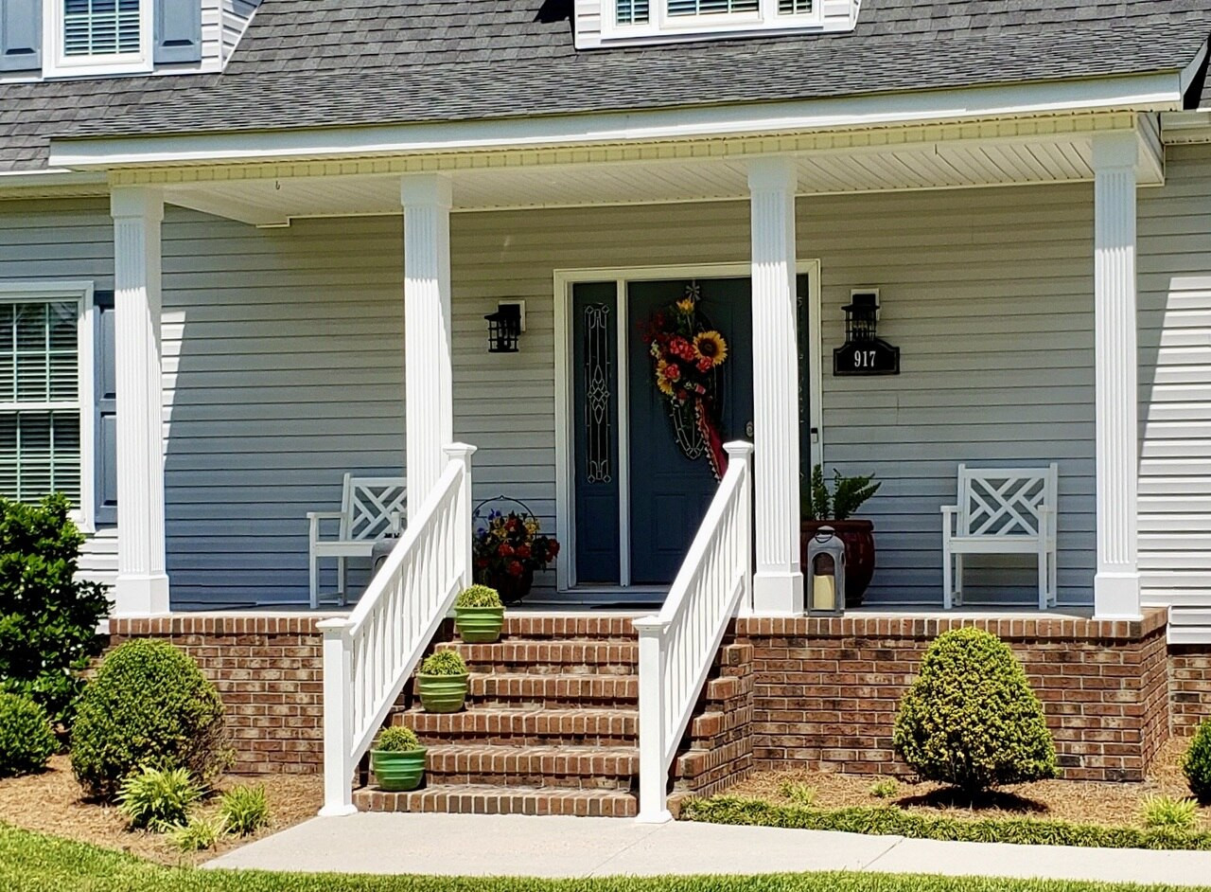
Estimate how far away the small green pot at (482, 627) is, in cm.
1009.4
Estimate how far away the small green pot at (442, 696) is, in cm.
962.5
